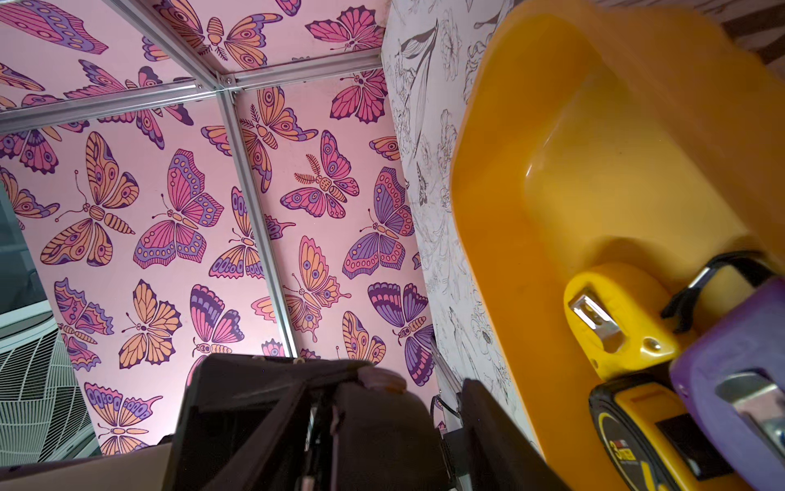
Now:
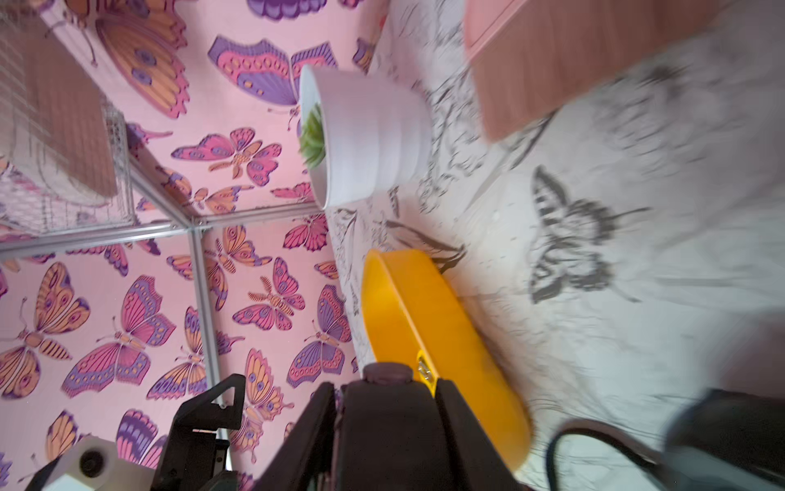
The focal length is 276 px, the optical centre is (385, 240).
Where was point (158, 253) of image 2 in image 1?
[191, 123]
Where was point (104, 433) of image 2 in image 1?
[179, 302]
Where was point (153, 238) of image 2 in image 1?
[182, 103]
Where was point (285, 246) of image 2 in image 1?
[332, 115]
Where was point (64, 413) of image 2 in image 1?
[141, 281]
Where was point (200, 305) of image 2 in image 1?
[244, 186]
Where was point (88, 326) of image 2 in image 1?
[141, 202]
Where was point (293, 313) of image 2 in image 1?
[346, 200]
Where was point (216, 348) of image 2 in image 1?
[266, 233]
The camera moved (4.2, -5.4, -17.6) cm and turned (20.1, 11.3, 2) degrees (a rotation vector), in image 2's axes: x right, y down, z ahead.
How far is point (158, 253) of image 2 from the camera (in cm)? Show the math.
In image 1: (191, 123)
Lens distortion: small, but non-square pixels can throw off triangulation
Depth by eye ≈ 79.2 cm
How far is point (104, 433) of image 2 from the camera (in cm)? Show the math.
In image 1: (179, 302)
Lens distortion: small, but non-square pixels can throw off triangulation
Depth by eye ≈ 68.2 cm
